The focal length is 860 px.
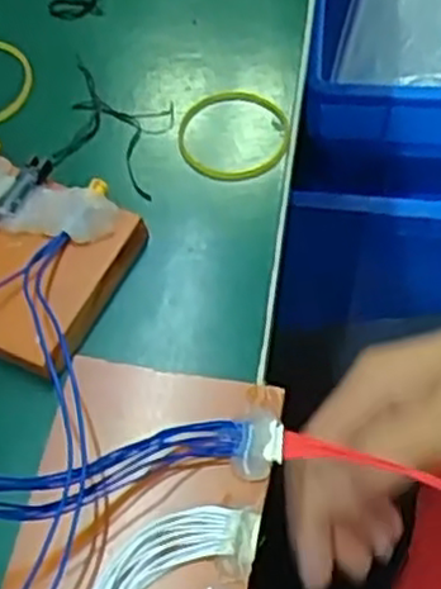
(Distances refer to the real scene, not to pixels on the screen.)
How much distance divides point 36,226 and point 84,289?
0.03 metres

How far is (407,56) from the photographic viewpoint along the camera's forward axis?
2.469 feet

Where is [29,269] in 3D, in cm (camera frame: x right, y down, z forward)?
(-6.8, -0.9, 31.4)

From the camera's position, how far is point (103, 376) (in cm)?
29.3

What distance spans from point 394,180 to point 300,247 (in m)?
0.11

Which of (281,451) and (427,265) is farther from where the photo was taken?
(427,265)

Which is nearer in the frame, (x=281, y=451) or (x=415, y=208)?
(x=281, y=451)

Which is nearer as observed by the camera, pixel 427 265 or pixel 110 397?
pixel 110 397

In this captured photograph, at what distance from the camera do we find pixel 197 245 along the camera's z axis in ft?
1.09

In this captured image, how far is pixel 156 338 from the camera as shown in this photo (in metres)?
0.31

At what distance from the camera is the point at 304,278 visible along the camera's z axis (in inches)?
29.40

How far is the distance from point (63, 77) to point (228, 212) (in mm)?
104

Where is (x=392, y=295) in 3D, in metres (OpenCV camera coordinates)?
(0.150, 0.002, 0.756)

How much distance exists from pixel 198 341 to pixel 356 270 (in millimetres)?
455

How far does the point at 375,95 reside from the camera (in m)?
0.70

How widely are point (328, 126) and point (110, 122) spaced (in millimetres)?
381

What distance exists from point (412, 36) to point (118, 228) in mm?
501

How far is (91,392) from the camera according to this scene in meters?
0.29

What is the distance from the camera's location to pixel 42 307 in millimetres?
291

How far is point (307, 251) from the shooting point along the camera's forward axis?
0.73 meters

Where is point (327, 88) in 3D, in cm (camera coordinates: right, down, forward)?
(8.5, -16.0, 70.2)
